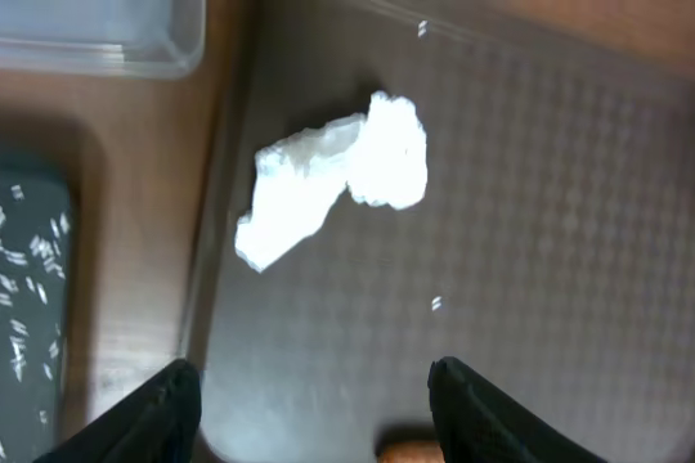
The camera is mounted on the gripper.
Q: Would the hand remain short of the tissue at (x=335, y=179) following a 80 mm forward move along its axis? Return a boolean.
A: True
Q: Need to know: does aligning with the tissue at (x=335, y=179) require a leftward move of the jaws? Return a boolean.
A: False
